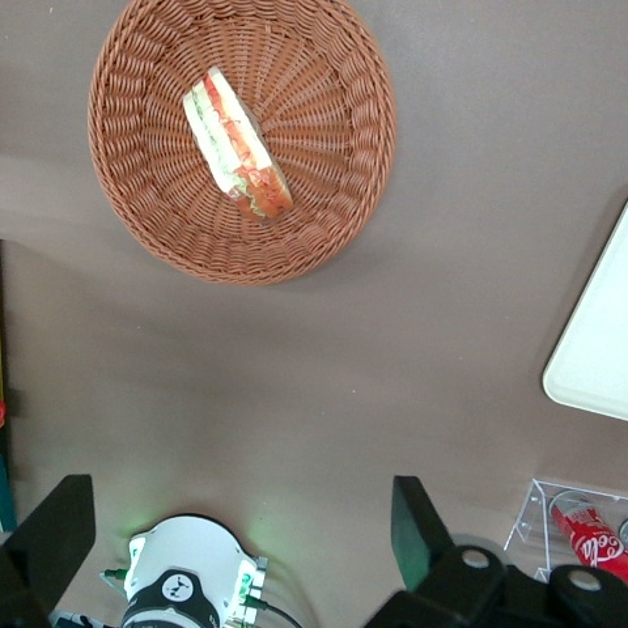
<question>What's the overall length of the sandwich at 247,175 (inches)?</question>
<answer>~6 in</answer>
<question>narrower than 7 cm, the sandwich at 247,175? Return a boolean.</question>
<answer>true</answer>
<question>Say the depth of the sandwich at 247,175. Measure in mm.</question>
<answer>~420 mm</answer>
